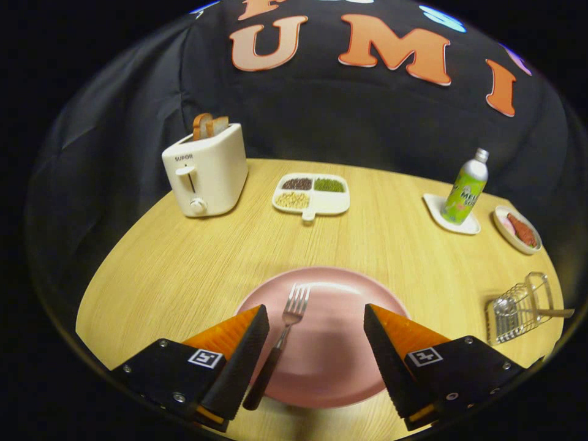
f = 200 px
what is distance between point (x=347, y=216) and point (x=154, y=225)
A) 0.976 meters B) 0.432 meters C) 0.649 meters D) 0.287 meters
B) 0.432 meters
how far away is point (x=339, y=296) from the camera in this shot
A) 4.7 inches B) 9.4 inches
B) 9.4 inches
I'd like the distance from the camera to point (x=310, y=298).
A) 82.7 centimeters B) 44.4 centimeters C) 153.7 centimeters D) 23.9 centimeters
D) 23.9 centimeters
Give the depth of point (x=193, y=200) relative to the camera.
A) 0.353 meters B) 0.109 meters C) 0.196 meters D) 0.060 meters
A) 0.353 meters
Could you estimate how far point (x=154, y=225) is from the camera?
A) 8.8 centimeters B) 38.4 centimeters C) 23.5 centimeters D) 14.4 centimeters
B) 38.4 centimeters
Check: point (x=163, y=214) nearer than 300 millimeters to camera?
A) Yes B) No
B) No
